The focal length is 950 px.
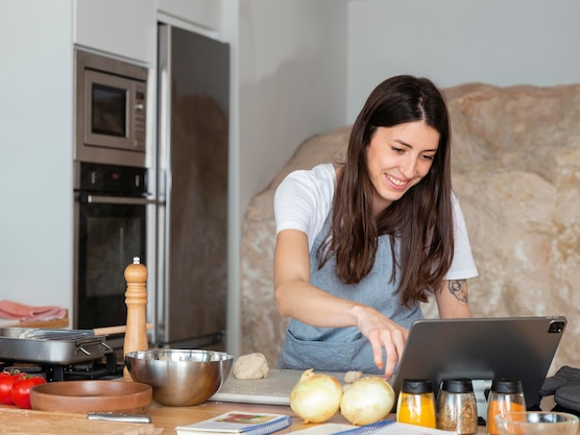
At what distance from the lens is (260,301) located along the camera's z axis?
165 inches

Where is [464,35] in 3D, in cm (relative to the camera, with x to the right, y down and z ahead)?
(91, -94, 490)

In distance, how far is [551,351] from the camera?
1.60m

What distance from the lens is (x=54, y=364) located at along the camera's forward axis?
5.56 ft

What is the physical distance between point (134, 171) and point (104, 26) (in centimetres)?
57

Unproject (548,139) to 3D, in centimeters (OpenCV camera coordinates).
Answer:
(110, -33, 403)

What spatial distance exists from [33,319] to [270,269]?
49.2 inches

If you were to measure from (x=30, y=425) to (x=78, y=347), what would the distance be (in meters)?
0.31

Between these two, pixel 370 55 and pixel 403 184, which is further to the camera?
pixel 370 55

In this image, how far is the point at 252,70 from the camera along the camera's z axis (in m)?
4.28

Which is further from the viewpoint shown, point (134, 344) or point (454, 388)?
point (134, 344)

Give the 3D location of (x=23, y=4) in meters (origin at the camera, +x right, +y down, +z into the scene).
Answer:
(-0.94, -0.75, 3.36)

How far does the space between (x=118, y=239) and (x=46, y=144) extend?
0.48 metres

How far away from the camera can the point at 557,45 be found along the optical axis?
4706mm

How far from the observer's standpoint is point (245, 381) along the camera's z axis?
6.09ft

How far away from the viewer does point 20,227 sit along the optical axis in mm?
3387

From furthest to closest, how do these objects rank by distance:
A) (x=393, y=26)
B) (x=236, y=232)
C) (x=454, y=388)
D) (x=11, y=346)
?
(x=393, y=26) → (x=236, y=232) → (x=11, y=346) → (x=454, y=388)

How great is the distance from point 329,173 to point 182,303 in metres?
1.78

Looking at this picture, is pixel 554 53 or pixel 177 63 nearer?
pixel 177 63

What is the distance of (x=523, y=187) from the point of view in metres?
3.90

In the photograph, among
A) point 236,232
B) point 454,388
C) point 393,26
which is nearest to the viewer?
point 454,388

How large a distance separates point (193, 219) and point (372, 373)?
196 centimetres

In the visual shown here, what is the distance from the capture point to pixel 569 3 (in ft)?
15.3
